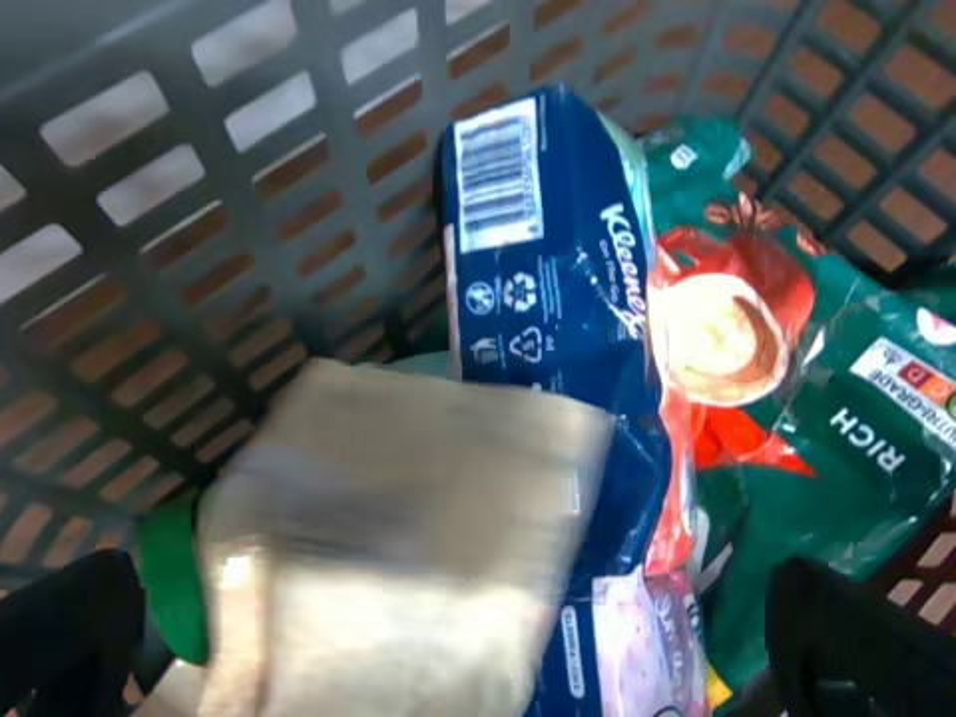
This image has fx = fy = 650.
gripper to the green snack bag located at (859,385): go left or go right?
Right.

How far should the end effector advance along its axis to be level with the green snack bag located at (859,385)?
116mm.

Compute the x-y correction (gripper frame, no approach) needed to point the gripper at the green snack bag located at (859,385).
Right 135mm, down 29mm.

